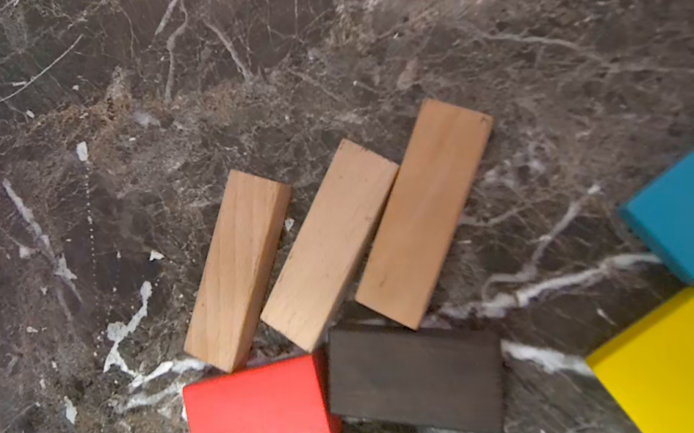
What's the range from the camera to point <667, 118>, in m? around 0.179 meters
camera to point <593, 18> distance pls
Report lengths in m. around 0.185 meters
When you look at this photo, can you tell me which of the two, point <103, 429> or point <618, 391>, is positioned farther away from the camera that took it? point <103, 429>
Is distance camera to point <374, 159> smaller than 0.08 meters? no
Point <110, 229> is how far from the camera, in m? around 0.234 meters
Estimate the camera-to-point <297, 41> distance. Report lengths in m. around 0.213 meters
